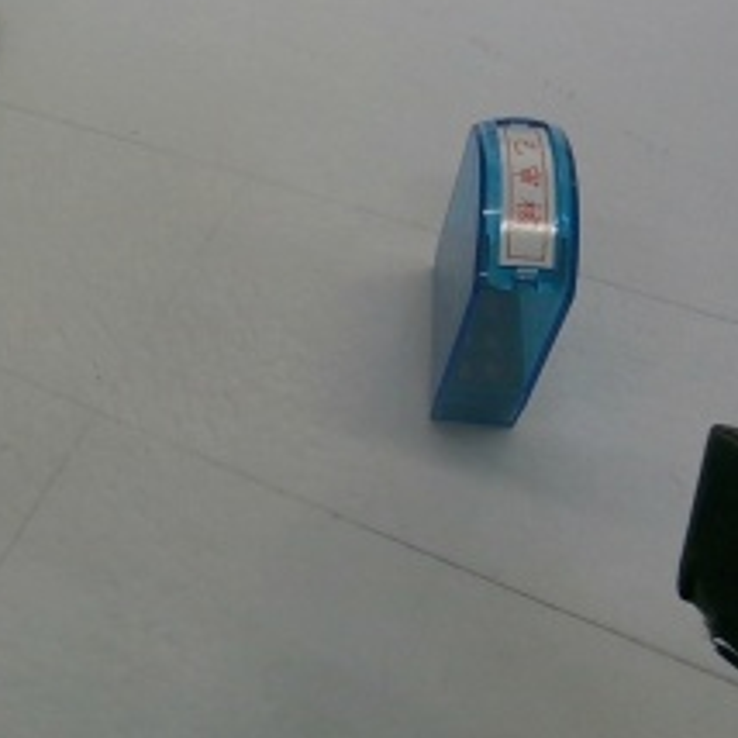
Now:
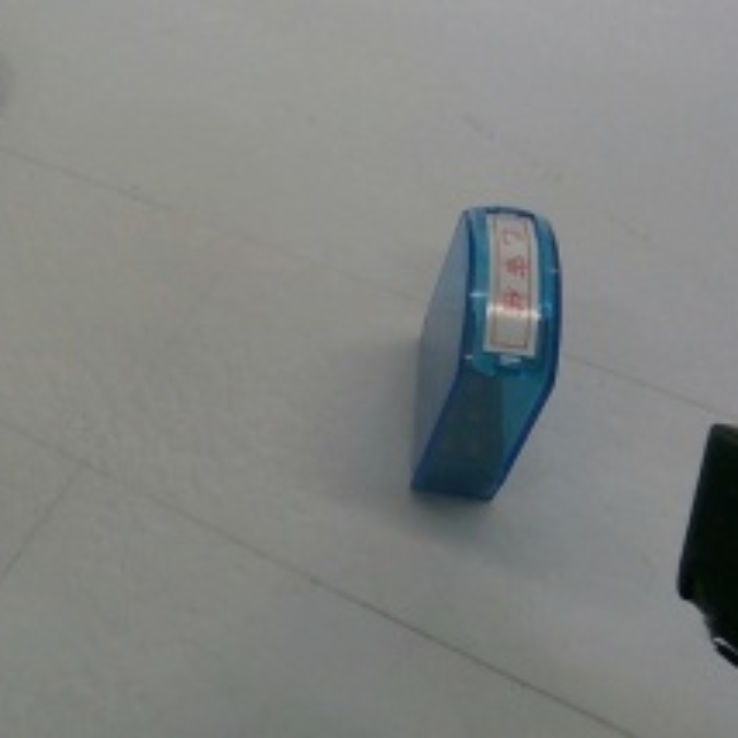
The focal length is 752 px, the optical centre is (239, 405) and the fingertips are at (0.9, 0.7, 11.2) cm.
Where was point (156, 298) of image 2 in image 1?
[162, 242]
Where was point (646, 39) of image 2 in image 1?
out of view
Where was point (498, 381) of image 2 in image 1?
[515, 295]
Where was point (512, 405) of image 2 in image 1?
[531, 320]
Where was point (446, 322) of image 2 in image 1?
[460, 247]
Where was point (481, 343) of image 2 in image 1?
[496, 259]
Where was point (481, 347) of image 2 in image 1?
[497, 263]
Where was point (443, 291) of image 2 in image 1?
[454, 216]
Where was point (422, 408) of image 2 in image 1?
[438, 337]
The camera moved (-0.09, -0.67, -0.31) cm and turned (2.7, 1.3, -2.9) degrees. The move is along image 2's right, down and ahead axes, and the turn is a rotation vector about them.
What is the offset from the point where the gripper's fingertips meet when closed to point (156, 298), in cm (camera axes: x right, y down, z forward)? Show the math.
Same point in image 1: (162, 242)
Lens distortion: small
Without the rotation = (162, 242) rotated by (-2.7, -1.3, 2.9) degrees = (153, 274)
Shift in y = 274 − 298 = -24 px
Pixels from centre = 274 − 405 = -131 px
Depth = (focal length × move down − pixels from centre × move ahead) / shift = (752 × (-0.67) − (-131) × (-0.31)) / (-24) = (-503.84 − 40.61) / (-24) = -544.45 / (-24) = 22.7 cm
Right of the camera = (x − centre x) × depth / focal length = (156 − 239) × 22.7 / 752 = -2.5 cm
Down from the camera = (y − centre y) × depth / focal length = (298 − 405) × 22.7 / 752 = -3.2 cm
From the fingertips = (right, down, depth) − fingertips = (-2.5, -3.2, 22.7) − (0.9, 0.7, 11.2) = (-3.4, -3.9, 11.5) cm
Between the fingers? no
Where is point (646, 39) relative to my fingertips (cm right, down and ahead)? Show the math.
Same point in image 1: out of view, so can't triangulate
Estimated depth ≈ 28.4 cm
Right of the camera ≈ 15.5 cm
Down from the camera ≈ -14.0 cm
From the fingertips = (right, down, depth) − fingertips = (15.5, -14.0, 28.4) − (0.9, 0.7, 11.2) = (14.6, -14.7, 17.2) cm
Between the fingers? no
